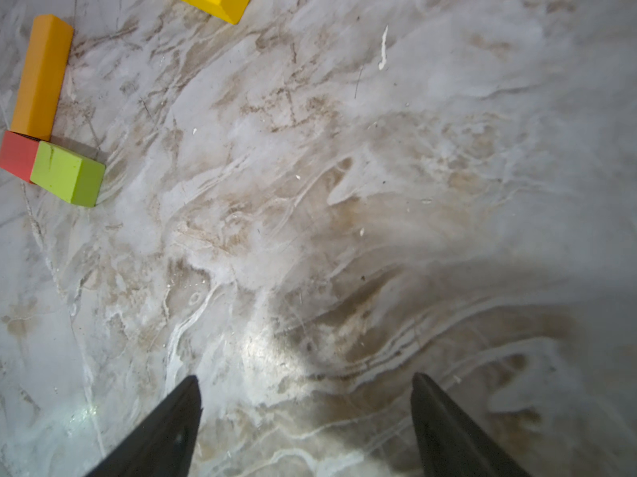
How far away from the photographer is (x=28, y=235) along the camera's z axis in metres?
0.21

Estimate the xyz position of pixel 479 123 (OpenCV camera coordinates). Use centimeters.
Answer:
(6.1, -4.1, 10.4)

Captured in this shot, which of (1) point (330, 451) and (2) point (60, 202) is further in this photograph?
(2) point (60, 202)

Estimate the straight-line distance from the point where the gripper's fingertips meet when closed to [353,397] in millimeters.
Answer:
28

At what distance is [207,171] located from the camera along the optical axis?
150mm

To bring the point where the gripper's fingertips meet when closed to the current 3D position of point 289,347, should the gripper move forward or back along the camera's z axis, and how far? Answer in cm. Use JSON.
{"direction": "forward", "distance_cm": 2.9}

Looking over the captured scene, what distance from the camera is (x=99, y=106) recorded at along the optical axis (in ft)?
0.63

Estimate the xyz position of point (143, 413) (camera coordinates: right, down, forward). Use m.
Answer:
(-0.103, 0.097, 0.154)

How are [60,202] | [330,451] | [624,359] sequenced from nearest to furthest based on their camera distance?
[624,359] → [330,451] → [60,202]

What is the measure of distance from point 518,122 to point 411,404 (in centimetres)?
10.3

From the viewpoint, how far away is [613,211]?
9.0 cm

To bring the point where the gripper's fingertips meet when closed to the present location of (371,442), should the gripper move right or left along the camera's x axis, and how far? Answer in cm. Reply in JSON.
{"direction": "right", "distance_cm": 2.5}

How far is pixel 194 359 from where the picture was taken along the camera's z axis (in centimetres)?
14.4

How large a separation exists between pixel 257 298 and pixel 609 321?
0.425 feet

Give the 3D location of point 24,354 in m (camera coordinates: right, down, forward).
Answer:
(-0.235, 0.087, 0.204)

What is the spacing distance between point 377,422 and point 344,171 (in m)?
0.10

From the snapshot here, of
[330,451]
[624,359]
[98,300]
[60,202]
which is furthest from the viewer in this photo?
[60,202]

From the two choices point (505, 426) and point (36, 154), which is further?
point (36, 154)

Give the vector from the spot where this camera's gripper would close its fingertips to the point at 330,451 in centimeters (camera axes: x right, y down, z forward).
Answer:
(0.8, 3.5, 1.9)

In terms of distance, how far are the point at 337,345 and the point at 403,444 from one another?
4.1 centimetres

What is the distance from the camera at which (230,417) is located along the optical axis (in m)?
0.13

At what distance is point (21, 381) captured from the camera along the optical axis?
0.20 m

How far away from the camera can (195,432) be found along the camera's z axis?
9.0 cm

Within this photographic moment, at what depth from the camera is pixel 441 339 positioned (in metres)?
0.10

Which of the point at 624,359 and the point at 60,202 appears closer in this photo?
the point at 624,359

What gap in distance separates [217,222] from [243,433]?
3.96 inches

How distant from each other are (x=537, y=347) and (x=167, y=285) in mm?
174
